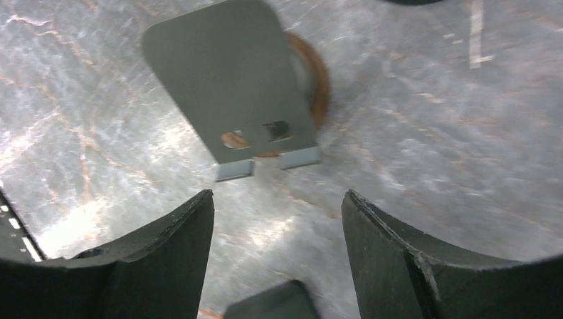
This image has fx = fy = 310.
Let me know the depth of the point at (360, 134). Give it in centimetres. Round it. 22
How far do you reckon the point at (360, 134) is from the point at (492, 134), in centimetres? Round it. 9
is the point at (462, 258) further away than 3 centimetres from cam yes
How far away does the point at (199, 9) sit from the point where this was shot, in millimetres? 128
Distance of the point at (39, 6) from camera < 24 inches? yes
